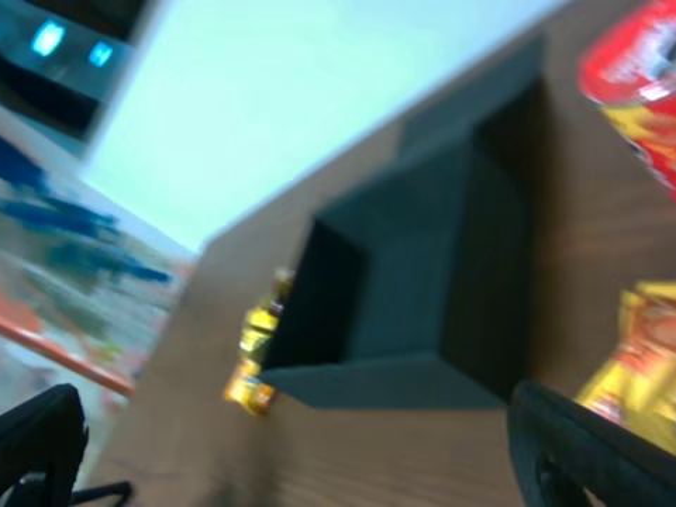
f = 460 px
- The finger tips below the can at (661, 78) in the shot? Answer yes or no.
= Yes
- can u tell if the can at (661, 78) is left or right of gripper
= right
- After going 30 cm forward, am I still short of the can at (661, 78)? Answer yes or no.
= No
